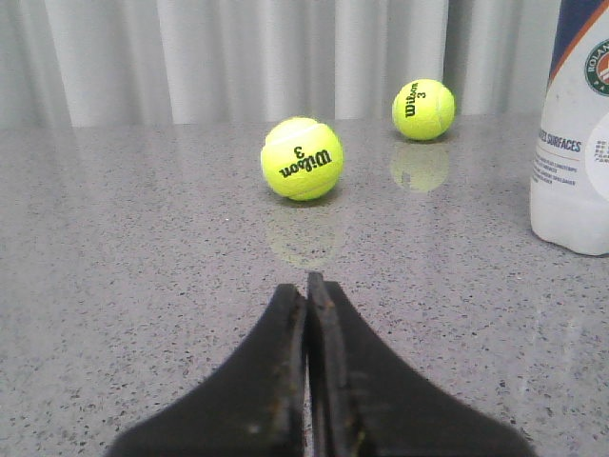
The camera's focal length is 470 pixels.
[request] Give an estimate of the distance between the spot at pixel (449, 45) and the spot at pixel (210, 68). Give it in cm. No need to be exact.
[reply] Approximately 32 centimeters.
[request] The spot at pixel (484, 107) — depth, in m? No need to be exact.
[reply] I'd say 0.65 meters.
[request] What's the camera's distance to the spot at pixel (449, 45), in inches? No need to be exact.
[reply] It's 25 inches away.
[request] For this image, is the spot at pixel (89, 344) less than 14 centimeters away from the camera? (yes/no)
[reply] no
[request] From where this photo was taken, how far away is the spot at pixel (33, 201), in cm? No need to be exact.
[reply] 41 centimeters, roughly.
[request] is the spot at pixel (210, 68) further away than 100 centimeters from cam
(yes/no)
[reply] no
